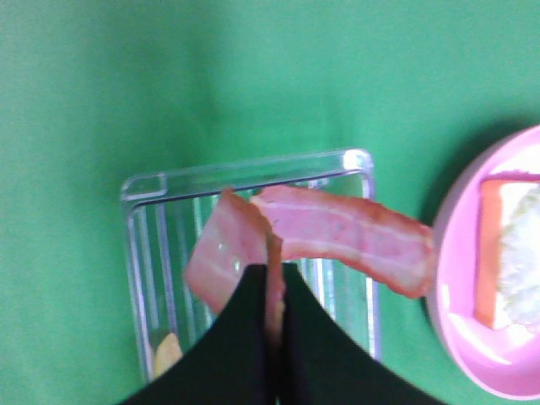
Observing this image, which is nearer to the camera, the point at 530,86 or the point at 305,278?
the point at 305,278

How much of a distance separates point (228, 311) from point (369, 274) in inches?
5.98

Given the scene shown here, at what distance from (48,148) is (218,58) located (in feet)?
0.35

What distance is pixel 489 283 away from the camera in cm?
30.6

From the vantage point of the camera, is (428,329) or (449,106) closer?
(449,106)

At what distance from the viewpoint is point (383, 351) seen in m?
0.32

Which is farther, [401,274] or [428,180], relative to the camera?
[428,180]

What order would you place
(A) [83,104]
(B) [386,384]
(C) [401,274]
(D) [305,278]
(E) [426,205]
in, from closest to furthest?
(B) [386,384]
(C) [401,274]
(A) [83,104]
(D) [305,278]
(E) [426,205]

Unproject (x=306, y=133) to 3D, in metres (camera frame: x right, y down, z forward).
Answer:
(0.025, -0.033, 0.271)

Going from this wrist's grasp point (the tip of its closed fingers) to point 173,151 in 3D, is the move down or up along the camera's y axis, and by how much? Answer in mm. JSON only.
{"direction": "up", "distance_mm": 51}

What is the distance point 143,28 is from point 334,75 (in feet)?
0.39

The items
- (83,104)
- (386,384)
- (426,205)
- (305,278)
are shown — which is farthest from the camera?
(426,205)

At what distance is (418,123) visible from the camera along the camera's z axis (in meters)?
0.29

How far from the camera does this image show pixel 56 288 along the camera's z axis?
0.790ft

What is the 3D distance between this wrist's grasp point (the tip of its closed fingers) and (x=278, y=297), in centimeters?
2.5

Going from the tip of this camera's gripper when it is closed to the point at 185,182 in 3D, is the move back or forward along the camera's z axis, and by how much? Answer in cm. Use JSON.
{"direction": "forward", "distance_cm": 9.1}

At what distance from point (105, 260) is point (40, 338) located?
57 mm

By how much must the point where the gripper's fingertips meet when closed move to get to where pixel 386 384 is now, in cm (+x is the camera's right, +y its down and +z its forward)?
(1.8, -0.2, -5.7)

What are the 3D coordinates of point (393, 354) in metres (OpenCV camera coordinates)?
(0.095, 0.129, 0.318)

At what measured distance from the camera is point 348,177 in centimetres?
25.1

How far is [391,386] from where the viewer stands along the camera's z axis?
6.3cm

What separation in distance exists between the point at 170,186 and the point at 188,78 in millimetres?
72

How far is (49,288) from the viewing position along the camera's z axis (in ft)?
0.79

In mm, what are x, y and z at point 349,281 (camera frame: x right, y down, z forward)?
(57, 69, 294)

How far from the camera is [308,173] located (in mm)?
228

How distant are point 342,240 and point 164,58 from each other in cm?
14.4

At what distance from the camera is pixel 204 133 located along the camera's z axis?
0.827 feet
